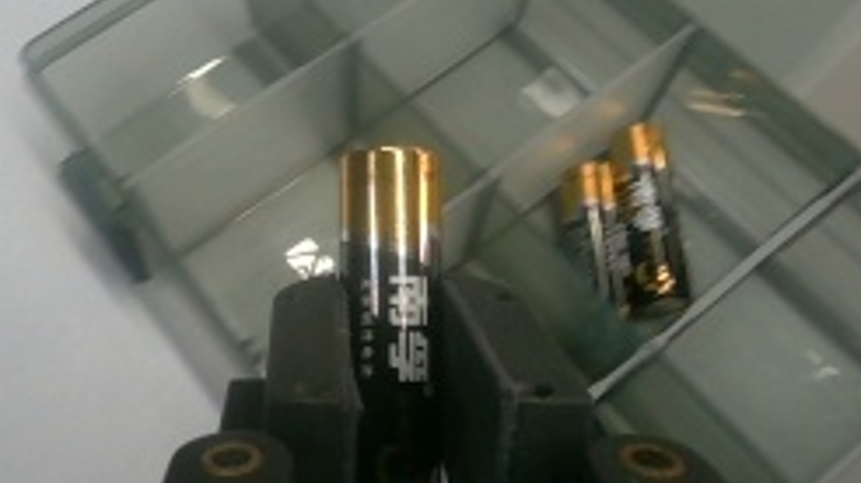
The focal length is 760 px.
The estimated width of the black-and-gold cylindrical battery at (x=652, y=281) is 1.3 centimetres.
